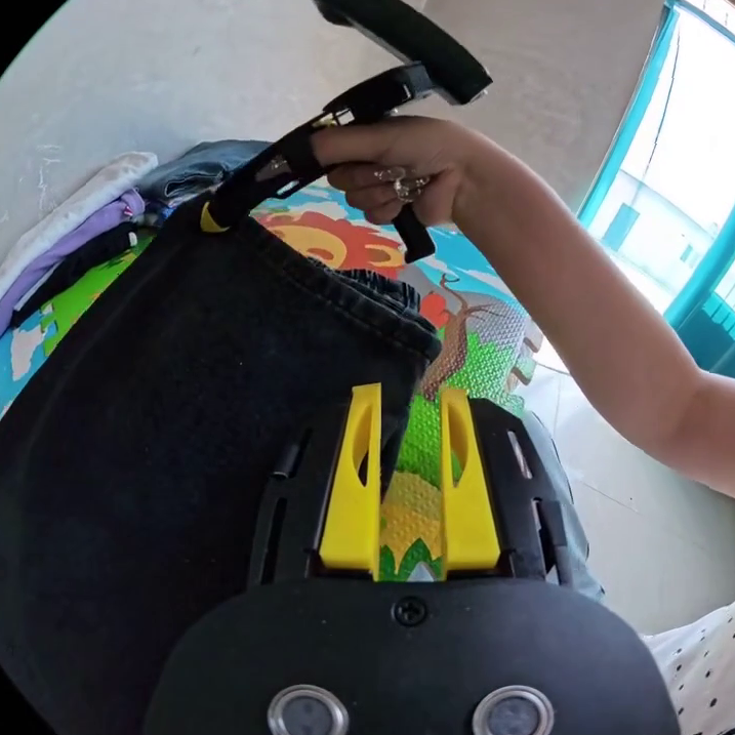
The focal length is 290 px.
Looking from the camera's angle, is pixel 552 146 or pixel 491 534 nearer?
pixel 491 534

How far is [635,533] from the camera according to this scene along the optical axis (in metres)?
0.774

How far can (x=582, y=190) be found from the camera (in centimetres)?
94.5

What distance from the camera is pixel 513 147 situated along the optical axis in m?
1.019

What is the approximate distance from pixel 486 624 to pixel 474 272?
1.705ft

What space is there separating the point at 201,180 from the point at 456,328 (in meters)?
0.581

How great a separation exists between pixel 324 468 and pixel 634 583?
1458 millimetres

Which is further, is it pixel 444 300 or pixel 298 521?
pixel 444 300

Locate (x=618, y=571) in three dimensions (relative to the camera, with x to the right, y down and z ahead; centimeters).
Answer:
(96.1, 81.8, 66.8)

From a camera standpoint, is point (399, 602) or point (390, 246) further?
point (390, 246)

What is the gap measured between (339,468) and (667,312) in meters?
1.950

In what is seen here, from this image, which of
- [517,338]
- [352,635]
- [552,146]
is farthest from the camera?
[552,146]

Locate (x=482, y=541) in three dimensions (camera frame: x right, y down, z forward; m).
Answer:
(0.026, 0.042, 0.058)

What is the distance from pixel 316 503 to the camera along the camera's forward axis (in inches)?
2.88

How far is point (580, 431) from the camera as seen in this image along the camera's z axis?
1.176 meters

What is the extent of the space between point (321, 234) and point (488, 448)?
1.722 feet

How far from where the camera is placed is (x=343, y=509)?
72 millimetres

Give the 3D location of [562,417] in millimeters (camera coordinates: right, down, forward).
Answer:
(984, 252, 1234)

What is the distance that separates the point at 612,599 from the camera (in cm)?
59.4

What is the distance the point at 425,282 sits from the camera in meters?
0.426

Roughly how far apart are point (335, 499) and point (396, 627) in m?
0.039

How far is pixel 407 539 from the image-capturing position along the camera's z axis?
179 millimetres

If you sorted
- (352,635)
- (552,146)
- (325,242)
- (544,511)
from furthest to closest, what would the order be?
(552,146) → (325,242) → (544,511) → (352,635)
